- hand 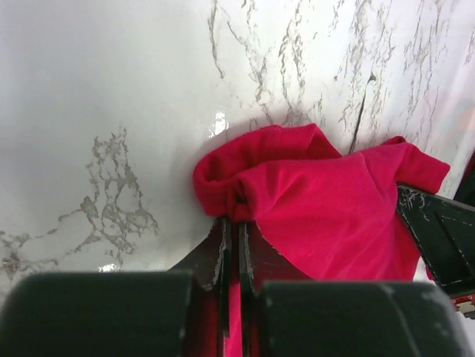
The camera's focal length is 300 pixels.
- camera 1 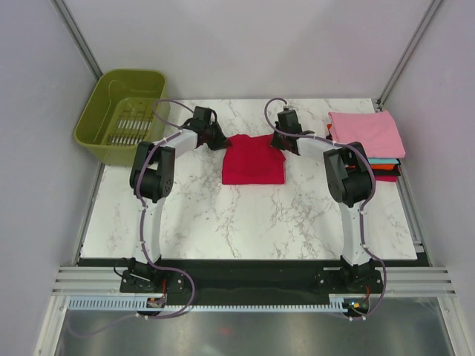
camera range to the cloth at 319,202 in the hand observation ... 0.16 m.
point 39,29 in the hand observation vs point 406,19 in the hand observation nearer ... Point 39,29 in the hand observation.
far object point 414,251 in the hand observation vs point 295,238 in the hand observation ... Point 414,251 in the hand observation.
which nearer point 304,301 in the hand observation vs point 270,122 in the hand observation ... Point 304,301 in the hand observation.
